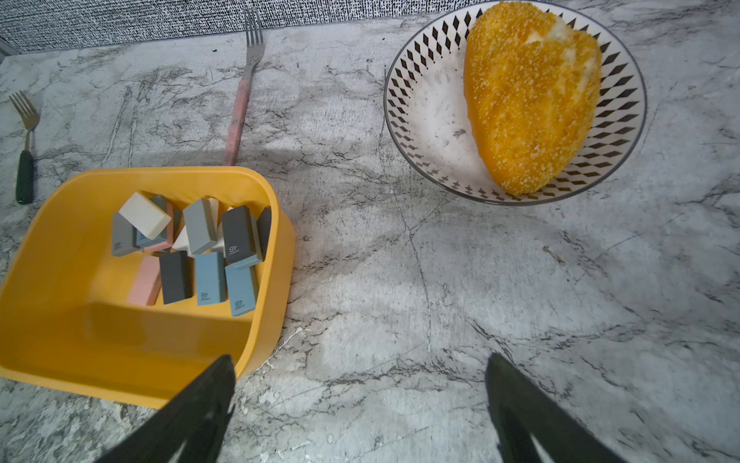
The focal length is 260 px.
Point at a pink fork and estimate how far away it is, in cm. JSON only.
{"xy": [253, 24], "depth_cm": 36.8}
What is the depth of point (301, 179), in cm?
28.0
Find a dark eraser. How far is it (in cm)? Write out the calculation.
Pixel: (173, 262)
Opposite edges: (161, 278), (189, 275)
Span in pixels = √((189 − 161)² + (278 − 275)²) = 28 px
Actual span ≈ 2.7 cm
Depth = focal length × actual span / span in pixels = 260 × 2.7 / 28 = 25.1 cm
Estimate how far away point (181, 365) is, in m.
0.232
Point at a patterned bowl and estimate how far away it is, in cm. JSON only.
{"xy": [425, 103], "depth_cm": 27.0}
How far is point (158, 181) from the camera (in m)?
0.243
